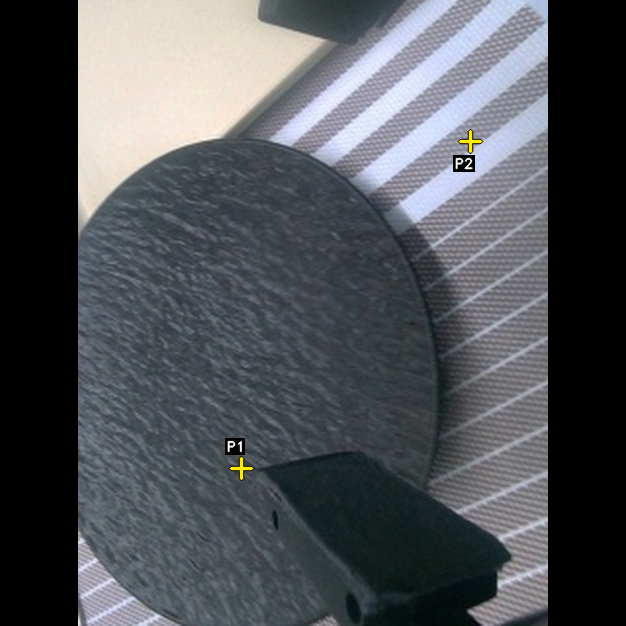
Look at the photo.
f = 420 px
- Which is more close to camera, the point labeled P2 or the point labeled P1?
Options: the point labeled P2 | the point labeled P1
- the point labeled P2
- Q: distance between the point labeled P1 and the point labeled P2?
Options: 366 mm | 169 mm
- 169 mm
